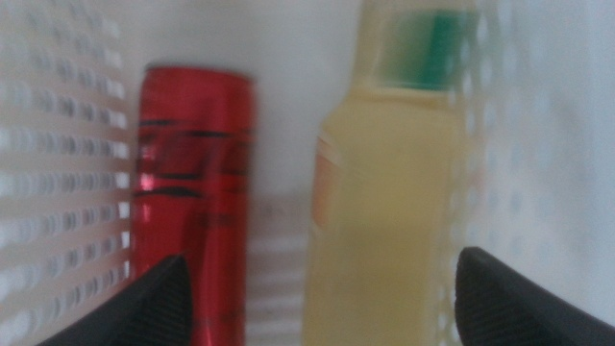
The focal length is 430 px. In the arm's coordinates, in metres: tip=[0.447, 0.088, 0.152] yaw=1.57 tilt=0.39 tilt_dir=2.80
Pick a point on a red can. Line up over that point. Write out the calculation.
Red can: pixel (192, 192)
Going straight down, the gripper lands at: (289, 232)
Offset right in the picture ~ -0.046 m
Offset up in the picture ~ 0.023 m
Picture right, in the arm's axes = (cos(yaw), sin(yaw)) = (cos(1.57), sin(1.57)) = (0.001, 1.000)
Picture up, in the arm's axes = (-sin(yaw), cos(yaw)) = (-1.000, 0.001)
Move = offset right * picture right + offset up * picture up = -0.046 * (0.001, 1.000) + 0.023 * (-1.000, 0.001) = (-0.023, -0.046) m
Goal = tip + move = (0.447, 0.088) + (-0.023, -0.046) = (0.424, 0.042) m
Length of the move = sqrt((-0.023)**2 + (-0.046)**2) = 0.051 m
Lined up already (within 0.02 m)? 0.051 >= 0.02, so no
